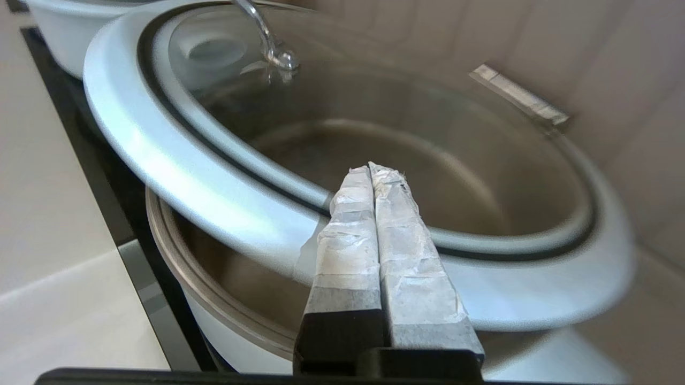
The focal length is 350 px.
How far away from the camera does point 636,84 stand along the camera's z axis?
0.307 meters

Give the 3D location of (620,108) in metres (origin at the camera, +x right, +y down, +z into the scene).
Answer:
(0.263, -0.081, 0.322)

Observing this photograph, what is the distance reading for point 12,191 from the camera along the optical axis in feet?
1.106

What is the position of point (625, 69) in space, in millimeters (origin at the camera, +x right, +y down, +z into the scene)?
(257, -113, 309)

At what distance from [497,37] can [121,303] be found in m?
0.463

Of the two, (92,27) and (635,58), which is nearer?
(635,58)

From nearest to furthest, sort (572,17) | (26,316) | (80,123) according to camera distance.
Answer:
(26,316), (572,17), (80,123)

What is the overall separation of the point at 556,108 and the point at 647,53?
3.40 inches

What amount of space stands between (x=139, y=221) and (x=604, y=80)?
0.467 m

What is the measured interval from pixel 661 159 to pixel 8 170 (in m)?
0.644

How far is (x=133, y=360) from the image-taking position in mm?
246

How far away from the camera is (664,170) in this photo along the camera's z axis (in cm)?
31.3

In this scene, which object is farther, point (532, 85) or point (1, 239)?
point (532, 85)

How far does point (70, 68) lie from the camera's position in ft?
1.538

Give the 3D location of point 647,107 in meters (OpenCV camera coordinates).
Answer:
(0.274, -0.078, 0.307)

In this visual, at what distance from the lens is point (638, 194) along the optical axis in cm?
33.5

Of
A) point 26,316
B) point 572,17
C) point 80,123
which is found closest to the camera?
point 26,316

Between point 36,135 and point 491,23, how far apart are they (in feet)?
1.795

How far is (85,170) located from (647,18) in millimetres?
554

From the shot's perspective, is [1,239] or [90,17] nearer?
[1,239]

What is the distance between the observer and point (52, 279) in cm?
27.9

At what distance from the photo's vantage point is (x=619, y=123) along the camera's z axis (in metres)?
0.327

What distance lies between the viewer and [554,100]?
0.368 m
